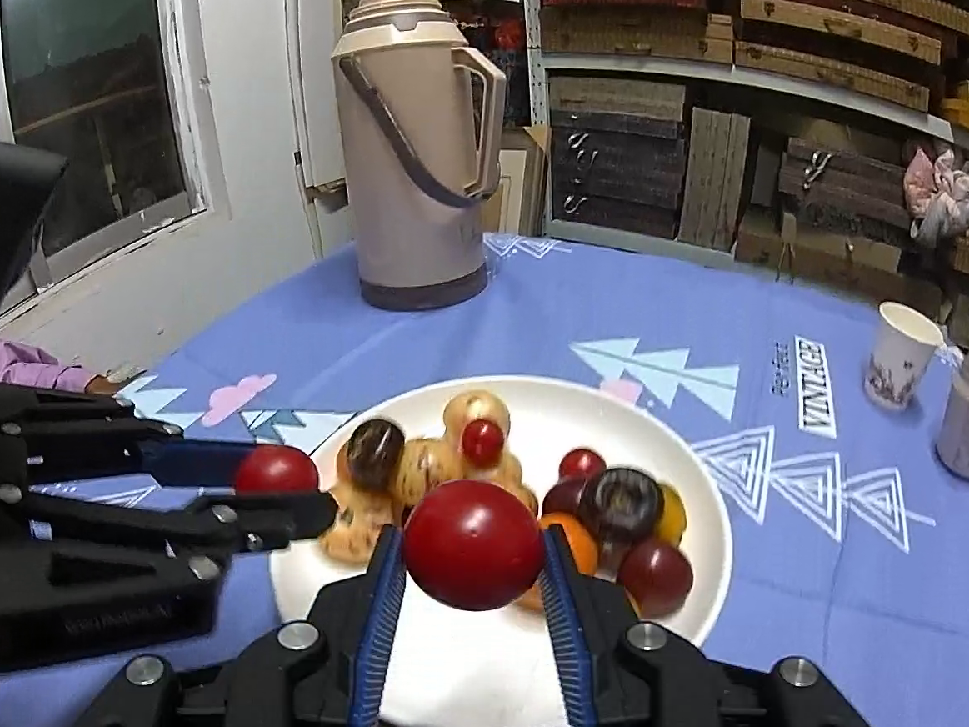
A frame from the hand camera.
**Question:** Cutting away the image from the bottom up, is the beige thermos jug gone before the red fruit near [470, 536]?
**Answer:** No

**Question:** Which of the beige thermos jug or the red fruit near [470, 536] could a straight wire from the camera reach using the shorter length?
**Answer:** The red fruit

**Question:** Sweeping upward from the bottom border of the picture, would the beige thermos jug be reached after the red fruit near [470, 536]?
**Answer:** Yes

